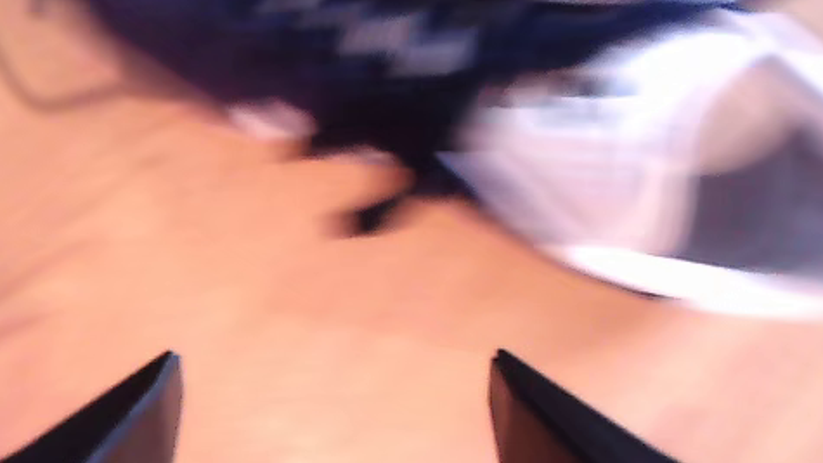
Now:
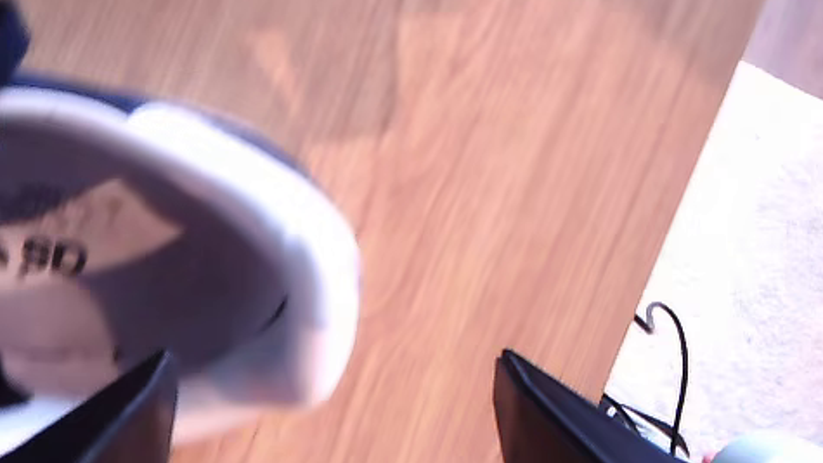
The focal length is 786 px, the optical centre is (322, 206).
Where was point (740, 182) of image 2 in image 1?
out of view
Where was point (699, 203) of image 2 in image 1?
out of view
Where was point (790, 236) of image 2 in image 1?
out of view
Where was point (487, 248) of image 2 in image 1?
out of view
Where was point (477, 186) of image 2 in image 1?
out of view
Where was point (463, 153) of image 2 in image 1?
out of view
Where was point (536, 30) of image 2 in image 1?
out of view
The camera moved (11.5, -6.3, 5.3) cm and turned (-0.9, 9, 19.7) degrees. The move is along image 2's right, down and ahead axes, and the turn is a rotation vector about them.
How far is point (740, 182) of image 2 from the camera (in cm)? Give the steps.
Match in image 1: out of view, so can't triangulate
Depth by eye: about 125.4 cm
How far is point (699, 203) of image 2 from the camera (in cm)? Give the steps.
Match in image 1: out of view, so can't triangulate
Depth by eye: about 124.1 cm
